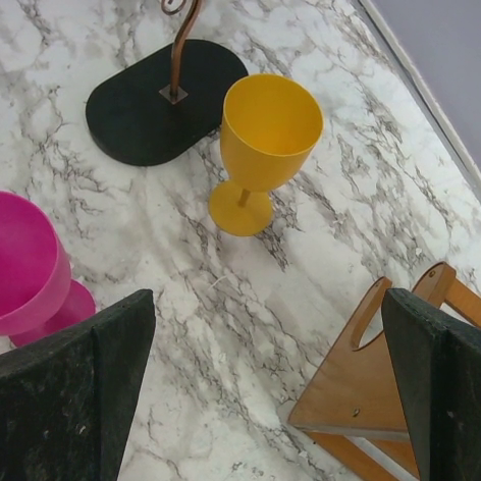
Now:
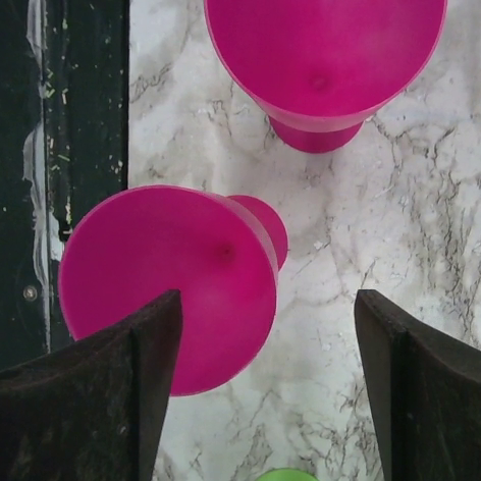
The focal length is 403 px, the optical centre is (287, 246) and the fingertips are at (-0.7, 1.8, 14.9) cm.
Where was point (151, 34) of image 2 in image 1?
out of view
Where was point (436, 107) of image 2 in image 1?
[144, 281]
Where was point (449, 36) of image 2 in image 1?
[131, 238]
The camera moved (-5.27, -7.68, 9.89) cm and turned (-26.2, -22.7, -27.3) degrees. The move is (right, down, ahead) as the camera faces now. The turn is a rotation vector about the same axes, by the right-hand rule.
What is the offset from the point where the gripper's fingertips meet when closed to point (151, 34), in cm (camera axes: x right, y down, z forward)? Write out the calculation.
In image 1: out of view, so can't triangulate
Depth by eye ≈ 29.7 cm
Right of the camera ≈ -10.2 cm
Down from the camera ≈ -15.9 cm
From the fingertips = (right, down, depth) - fingertips = (-10.2, -15.9, 29.7) - (-0.7, 1.8, 14.9) = (-9.5, -17.7, 14.8) cm
Between the fingers? no
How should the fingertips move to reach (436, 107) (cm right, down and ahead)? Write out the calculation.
In image 1: (144, 281)
Lens distortion: small
Corrected for the turn = (144, 281) rotated by (26.2, 22.7, 27.3) degrees = (347, 62)
Shift in x = 347 - 436 = -89 px
Pixels from centre = 347 - 287 = 60 px
Depth = (focal length · move right - pixels from centre · move ahead) / shift = (403 · (-5.27) - 60 · 9.89) / (-89) = (-2123.81 - 593.4) / (-89) = -2717.21 / (-89) = 30.5 cm
Right of the camera ≈ 11.4 cm
Down from the camera ≈ -10.6 cm
From the fingertips = (right, down, depth) - fingertips = (11.4, -10.6, 30.5) - (-0.7, 1.8, 14.9) = (12.1, -12.4, 15.6) cm
Between the fingers? no
